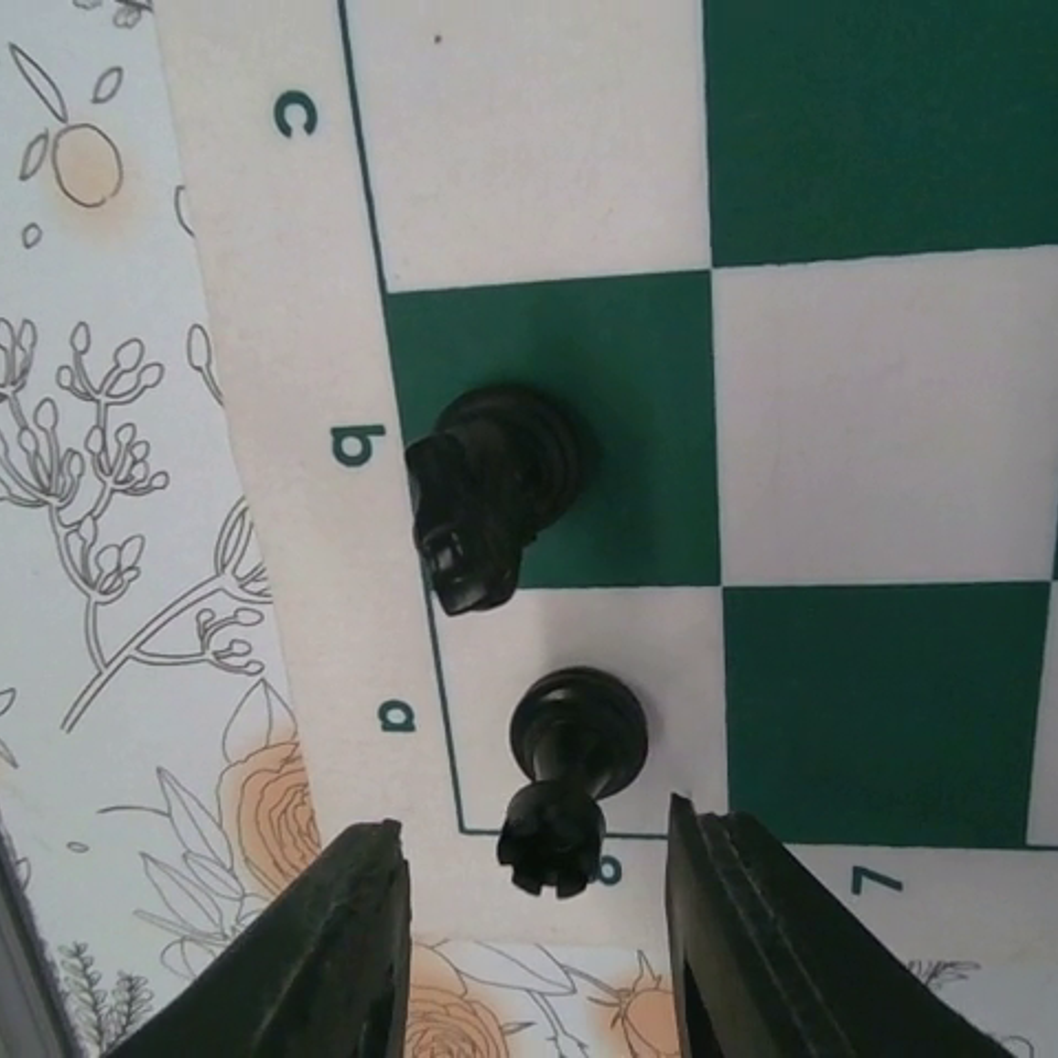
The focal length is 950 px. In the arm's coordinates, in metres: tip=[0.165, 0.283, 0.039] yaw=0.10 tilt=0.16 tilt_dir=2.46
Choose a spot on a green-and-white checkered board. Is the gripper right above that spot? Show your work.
Green-and-white checkered board: pixel (970, 276)
Going straight down, the gripper lands at: (562, 844)
Offset right in the picture ≈ 0.040 m
Offset up in the picture ≈ 0.056 m
Picture right, in the arm's axes = (cos(yaw), sin(yaw)) = (cos(0.10), sin(0.10)) = (0.995, 0.100)
Picture up, in the arm's axes = (-sin(yaw), cos(yaw)) = (-0.100, 0.995)
Move = offset right · picture right + offset up · picture up = 0.040 · (0.995, 0.100) + 0.056 · (-0.100, 0.995) = (0.034, 0.060) m
Target = tip + move = (0.165, 0.283) + (0.034, 0.060) = (0.199, 0.343) m
Length of the move = √(0.034² + 0.060²) = 0.069 m
Lined up (within 0.02 m)? 0.069 ≥ 0.02, so no
